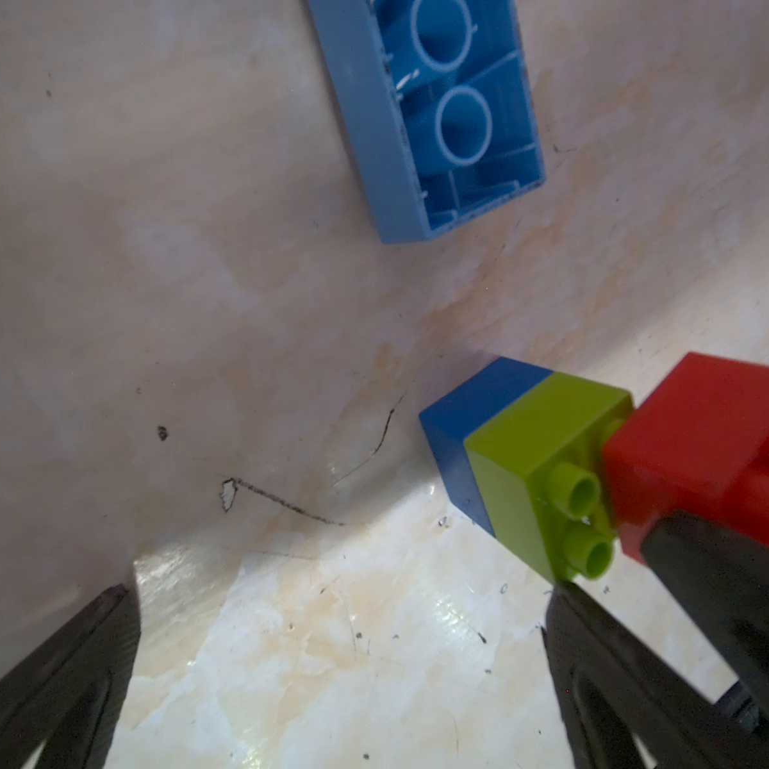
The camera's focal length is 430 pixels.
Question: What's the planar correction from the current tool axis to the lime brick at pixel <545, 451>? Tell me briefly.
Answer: Adjust 4.4 centimeters to the right and 3.3 centimeters up.

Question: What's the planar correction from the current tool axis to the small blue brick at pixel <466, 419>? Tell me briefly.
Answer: Adjust 3.3 centimeters to the right and 2.8 centimeters up.

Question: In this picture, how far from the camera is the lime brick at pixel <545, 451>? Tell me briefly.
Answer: 9.0 centimeters from the camera.

